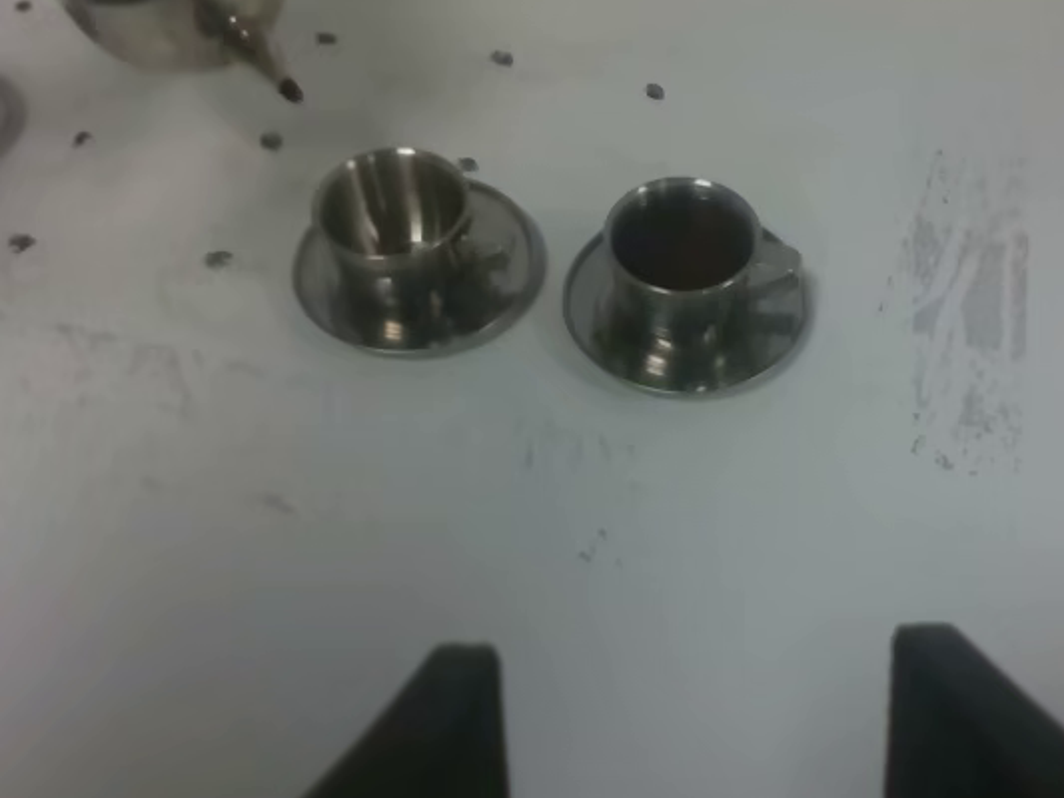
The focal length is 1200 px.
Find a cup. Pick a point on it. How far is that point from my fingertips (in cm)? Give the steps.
Where the fingertips would meet: pixel (681, 697), depth ≈ 12.0 cm
Cup: pixel (689, 252), depth ≈ 45.0 cm
Ahead = object depth - fingertip depth = 45.0 - 12.0 = 33.0 cm
Right of the fingertips ≈ 1.6 cm
Down from the fingertips ≈ -8.2 cm
Distance = sqrt(ahead^2 + right^2 + down^2) = sqrt(33.0^2 + 1.6^2 + (-8.2)^2) = 34.0 cm
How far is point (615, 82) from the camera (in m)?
0.551
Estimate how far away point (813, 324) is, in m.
0.462
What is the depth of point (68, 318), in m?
0.461
